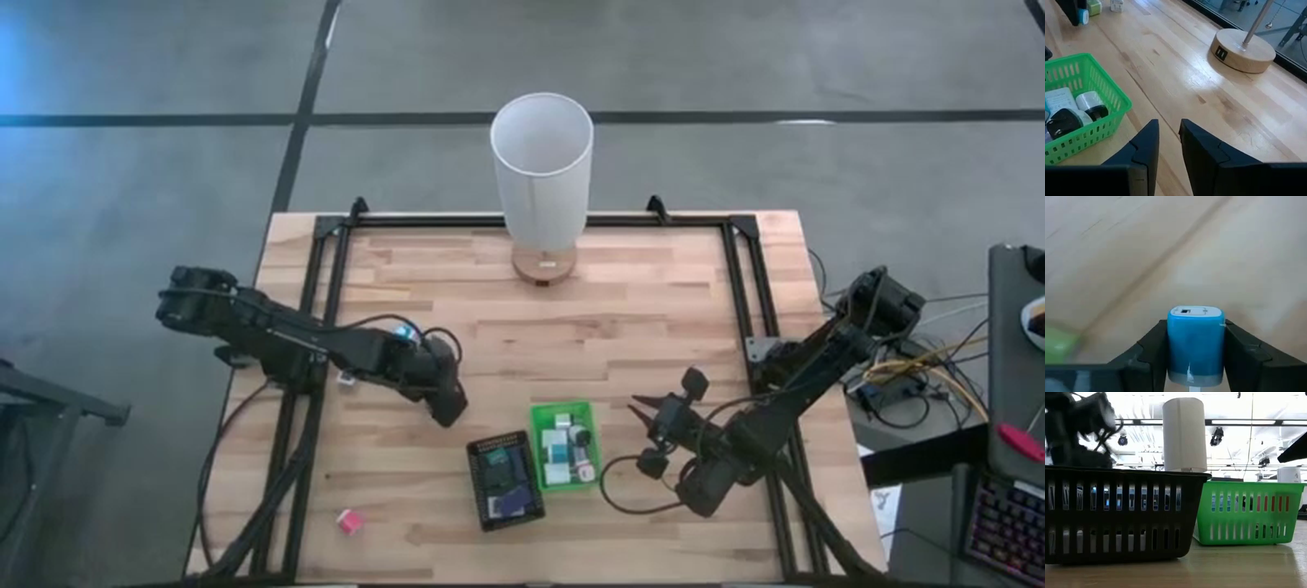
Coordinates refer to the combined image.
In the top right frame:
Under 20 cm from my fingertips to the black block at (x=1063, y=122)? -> Yes.
